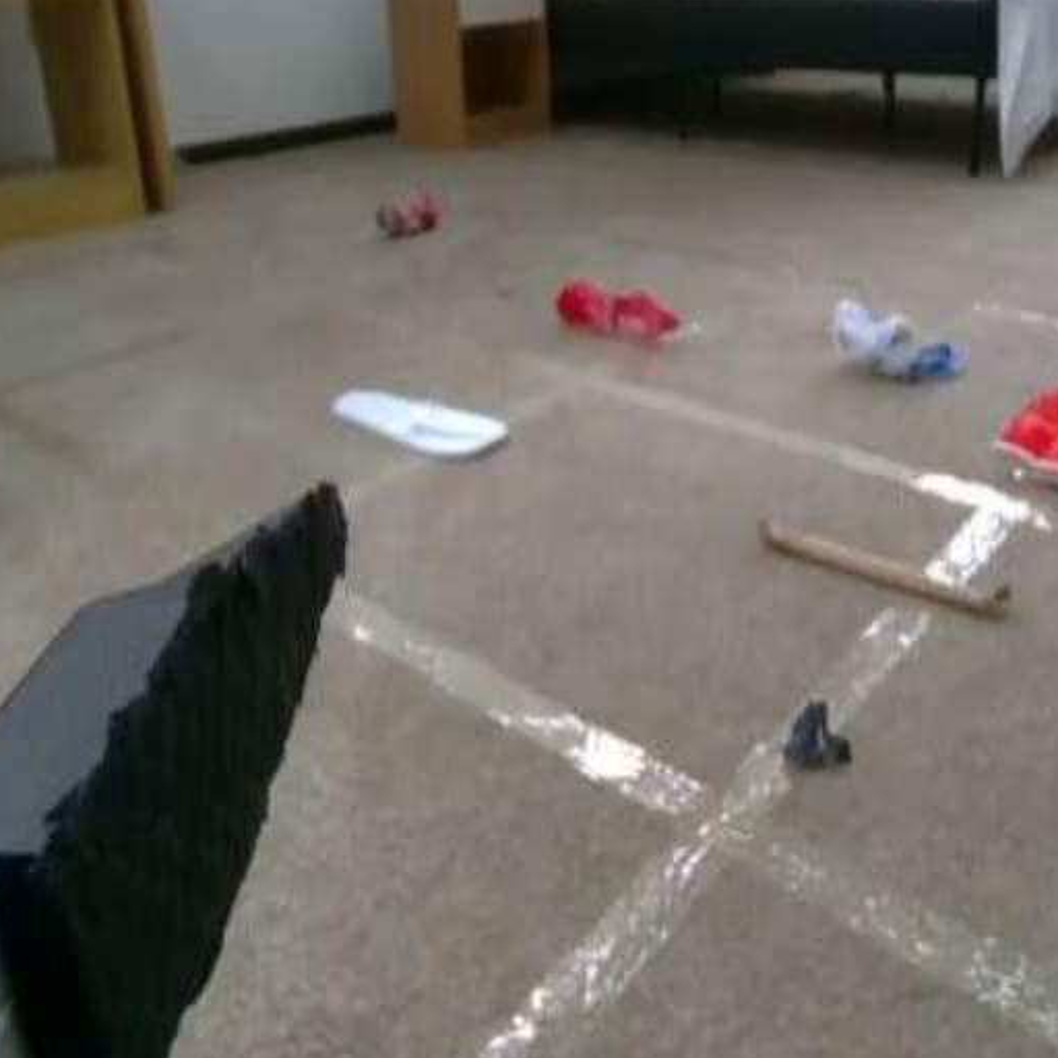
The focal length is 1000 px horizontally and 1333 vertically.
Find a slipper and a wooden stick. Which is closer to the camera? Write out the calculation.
Slipper: at (428, 428), depth ≈ 127.0 cm
Wooden stick: at (891, 573), depth ≈ 96.0 cm
Comparison: 96.0 < 127.0
Answer: wooden stick
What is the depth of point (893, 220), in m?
2.216
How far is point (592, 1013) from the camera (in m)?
0.580
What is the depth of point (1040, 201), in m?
2.362
